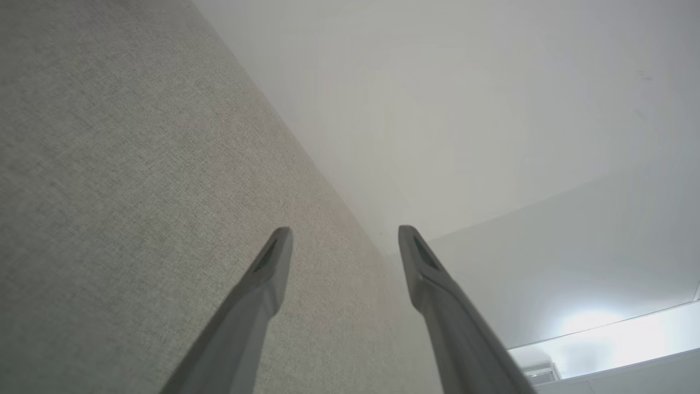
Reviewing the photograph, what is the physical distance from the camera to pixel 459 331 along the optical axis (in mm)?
61

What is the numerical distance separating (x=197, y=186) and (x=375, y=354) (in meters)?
0.281

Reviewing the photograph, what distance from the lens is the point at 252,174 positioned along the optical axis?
0.275m

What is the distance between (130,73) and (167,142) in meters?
0.062

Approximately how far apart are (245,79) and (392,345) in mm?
413

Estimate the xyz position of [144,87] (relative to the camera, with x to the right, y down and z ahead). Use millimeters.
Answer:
(-163, -80, 209)

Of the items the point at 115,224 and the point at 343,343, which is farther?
the point at 343,343

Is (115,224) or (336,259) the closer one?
(115,224)

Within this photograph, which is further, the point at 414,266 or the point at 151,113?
the point at 151,113

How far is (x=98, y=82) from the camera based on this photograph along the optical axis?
17.9 cm

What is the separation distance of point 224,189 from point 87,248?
0.344 feet

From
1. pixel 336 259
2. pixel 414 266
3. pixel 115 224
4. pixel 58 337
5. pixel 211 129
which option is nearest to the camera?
pixel 414 266

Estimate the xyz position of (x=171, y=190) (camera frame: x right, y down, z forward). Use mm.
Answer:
(-130, 1, 194)

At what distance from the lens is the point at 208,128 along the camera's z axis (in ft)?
0.819

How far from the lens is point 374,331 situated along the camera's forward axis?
346 millimetres

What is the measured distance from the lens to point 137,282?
156 millimetres

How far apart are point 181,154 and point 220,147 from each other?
0.139 ft

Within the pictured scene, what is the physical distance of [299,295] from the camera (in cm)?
26.0

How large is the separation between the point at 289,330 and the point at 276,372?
0.032 metres

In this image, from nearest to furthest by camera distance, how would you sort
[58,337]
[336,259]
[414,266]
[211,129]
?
[414,266]
[58,337]
[211,129]
[336,259]

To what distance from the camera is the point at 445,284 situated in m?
0.072

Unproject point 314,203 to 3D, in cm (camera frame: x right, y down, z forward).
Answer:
(-4.6, 2.0, 35.9)

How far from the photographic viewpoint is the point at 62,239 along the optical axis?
0.134 metres
